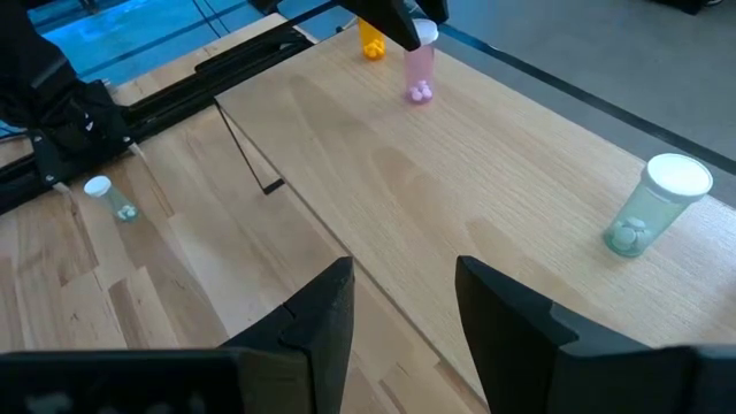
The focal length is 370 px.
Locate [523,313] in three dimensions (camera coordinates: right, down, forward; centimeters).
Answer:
(2.8, 1.9, 6.9)

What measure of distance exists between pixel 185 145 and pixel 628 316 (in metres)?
0.556

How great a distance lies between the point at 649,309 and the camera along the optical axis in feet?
0.644

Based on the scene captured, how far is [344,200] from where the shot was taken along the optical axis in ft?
0.859

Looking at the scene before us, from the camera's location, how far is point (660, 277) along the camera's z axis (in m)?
0.206

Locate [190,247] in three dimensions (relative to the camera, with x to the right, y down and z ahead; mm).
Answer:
(-216, 45, 432)

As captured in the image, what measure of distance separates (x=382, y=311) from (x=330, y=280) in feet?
0.943

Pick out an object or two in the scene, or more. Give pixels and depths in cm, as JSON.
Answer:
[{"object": "pink bottle", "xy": [420, 67], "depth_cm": 30.2}, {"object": "teal bottle", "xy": [650, 209], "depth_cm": 18.6}]

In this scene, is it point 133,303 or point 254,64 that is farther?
point 254,64

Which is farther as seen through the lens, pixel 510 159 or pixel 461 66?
pixel 461 66

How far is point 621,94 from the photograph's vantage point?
5.583 feet

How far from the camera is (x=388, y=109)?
1.018 ft

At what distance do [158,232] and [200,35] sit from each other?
2.451m

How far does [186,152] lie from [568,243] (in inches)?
19.86

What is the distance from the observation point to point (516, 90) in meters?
1.780

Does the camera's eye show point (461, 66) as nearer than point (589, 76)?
Yes

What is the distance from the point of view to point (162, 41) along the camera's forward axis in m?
2.413

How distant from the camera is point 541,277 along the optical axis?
0.213 m
